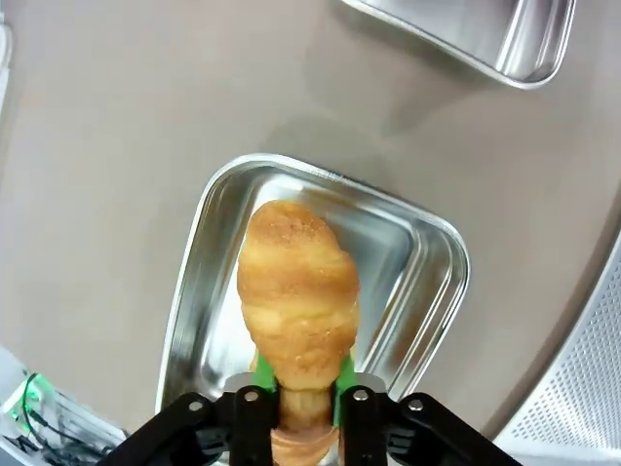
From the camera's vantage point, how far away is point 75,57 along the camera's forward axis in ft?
0.59

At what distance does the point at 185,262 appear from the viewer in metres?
0.16

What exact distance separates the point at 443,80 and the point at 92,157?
22.3 cm

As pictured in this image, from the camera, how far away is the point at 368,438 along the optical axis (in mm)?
78

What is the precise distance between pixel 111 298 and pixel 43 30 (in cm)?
21.3

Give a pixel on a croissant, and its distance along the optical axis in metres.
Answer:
(297,292), 0.109 metres

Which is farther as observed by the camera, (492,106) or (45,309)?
(45,309)

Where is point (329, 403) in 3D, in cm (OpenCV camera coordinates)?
(0.6, 5.6, 10.8)

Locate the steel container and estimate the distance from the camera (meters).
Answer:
(188, 311), 0.179 meters

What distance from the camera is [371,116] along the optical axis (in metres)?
0.18

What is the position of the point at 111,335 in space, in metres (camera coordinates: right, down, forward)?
(-0.153, 0.079, 0.235)

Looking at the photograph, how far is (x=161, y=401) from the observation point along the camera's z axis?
7.09 inches

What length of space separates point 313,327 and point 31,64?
27.3 centimetres

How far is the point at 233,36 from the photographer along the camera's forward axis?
0.18 meters

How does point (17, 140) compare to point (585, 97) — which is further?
point (17, 140)

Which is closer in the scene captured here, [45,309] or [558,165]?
[558,165]

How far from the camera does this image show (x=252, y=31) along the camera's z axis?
0.18 meters

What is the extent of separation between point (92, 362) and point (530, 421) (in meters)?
0.38

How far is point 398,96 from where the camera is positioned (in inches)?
7.14
